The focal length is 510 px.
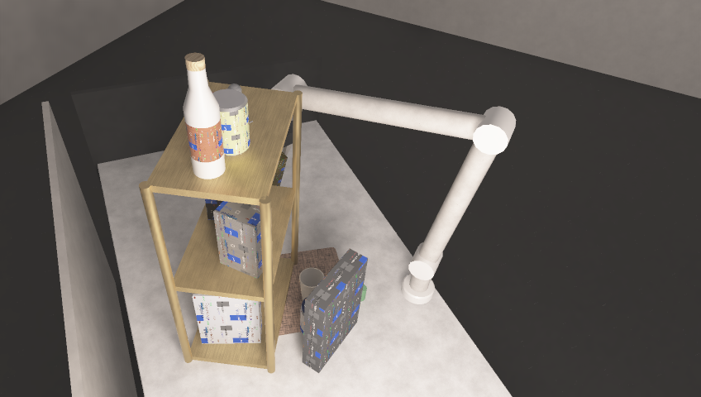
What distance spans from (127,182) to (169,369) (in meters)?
0.76

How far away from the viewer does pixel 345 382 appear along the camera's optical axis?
1.34 metres

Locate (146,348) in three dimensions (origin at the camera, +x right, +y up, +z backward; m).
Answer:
(-0.539, -0.397, -1.358)

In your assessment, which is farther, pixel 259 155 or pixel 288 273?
pixel 288 273

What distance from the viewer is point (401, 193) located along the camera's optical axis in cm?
291.4

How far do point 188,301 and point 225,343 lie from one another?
0.624 ft

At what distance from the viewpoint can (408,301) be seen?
5.060 ft

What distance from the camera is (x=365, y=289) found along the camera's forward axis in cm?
149.9

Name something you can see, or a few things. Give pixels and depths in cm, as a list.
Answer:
- bottle (202, 121): 86.4 cm
- box (227, 319): 129.4 cm
- can (234, 121): 94.7 cm

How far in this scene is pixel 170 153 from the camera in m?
0.99

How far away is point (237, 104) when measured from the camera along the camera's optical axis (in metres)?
0.94

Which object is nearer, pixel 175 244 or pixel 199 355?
pixel 199 355

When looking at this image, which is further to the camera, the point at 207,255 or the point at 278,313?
the point at 278,313

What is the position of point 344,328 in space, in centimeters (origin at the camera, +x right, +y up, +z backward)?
(-1.7, -34.9, -137.7)

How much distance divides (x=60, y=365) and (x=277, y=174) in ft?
4.18

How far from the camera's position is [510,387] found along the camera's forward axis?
2112mm

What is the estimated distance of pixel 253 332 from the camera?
134.3 cm

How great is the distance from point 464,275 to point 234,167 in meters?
1.78
